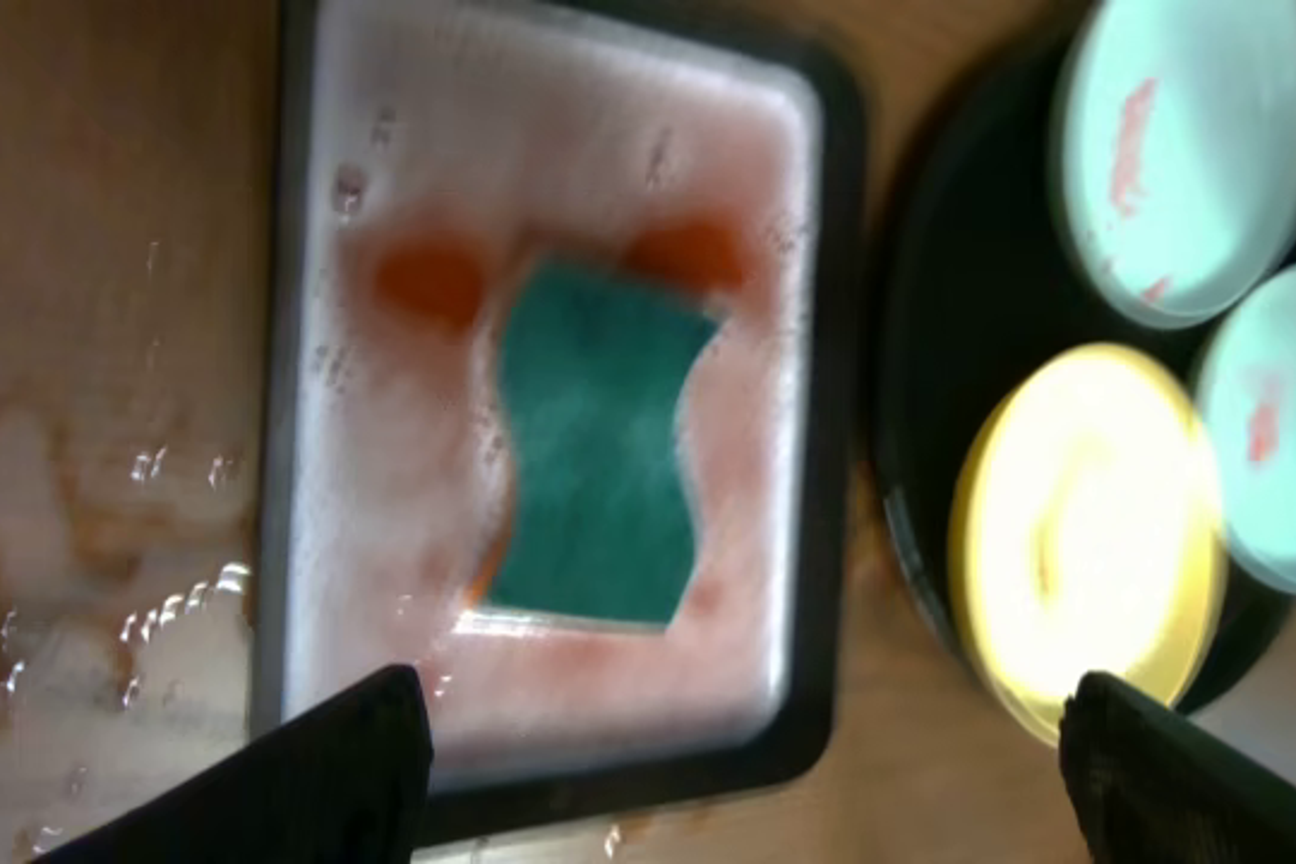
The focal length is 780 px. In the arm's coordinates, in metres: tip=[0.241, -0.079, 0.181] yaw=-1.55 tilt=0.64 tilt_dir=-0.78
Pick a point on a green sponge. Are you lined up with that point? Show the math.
Green sponge: pixel (606, 339)
Where the gripper would land if it went straight down: (481, 514)
Gap right in the image ~ 0.042 m
Gap up in the image ~ 0.061 m
Image right, in the arm's axes = (cos(yaw), sin(yaw)) = (cos(-1.55), sin(-1.55)) = (0.021, -1.000)
Image up, in the arm's axes = (-sin(yaw), cos(yaw)) = (1.000, 0.021)
Move = gap right * image right + gap up * image up = 0.042 * (0.021, -1.000) + 0.061 * (1.000, 0.021) = (0.062, -0.041) m
Goal = tip + move = (0.241, -0.079) + (0.062, -0.041) = (0.303, -0.120) m
Distance to move = sqrt(0.062**2 + (-0.041)**2) = 0.074 m
Lined up (within 0.02 m)? 0.074 >= 0.02, so no
